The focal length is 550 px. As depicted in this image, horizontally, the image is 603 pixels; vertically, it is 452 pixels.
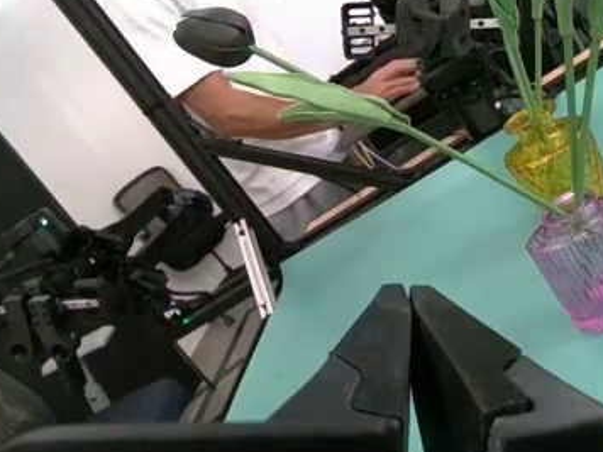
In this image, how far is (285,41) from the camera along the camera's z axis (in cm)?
326.0

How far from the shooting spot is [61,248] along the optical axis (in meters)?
0.93

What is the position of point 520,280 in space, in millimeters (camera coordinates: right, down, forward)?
(176, 43, 424)

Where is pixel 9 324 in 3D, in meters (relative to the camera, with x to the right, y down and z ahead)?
(-0.487, 0.164, 0.988)

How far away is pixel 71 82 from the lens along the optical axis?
3.81m

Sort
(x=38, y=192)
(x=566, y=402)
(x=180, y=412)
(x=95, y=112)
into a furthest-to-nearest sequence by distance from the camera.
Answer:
(x=95, y=112), (x=38, y=192), (x=180, y=412), (x=566, y=402)

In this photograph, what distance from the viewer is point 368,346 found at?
3.00 inches

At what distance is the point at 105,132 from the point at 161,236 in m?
3.12

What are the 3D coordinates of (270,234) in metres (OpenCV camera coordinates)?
(-0.043, 0.012, 0.831)

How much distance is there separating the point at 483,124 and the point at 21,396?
75.47 inches

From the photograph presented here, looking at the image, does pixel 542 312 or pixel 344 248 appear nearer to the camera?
pixel 542 312

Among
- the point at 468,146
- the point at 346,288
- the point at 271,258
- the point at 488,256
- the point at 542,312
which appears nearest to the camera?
the point at 542,312

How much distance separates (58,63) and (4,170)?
145.4 cm

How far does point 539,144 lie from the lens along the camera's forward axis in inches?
16.28

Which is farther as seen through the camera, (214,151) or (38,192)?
(38,192)

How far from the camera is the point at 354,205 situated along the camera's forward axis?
33.38 inches

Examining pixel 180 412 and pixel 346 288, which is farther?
pixel 180 412

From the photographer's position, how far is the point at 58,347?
94.0 cm

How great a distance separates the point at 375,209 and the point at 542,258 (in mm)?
469

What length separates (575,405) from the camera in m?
0.06

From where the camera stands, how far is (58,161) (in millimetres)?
3925

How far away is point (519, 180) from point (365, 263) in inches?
10.24

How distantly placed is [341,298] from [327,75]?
2.85 metres
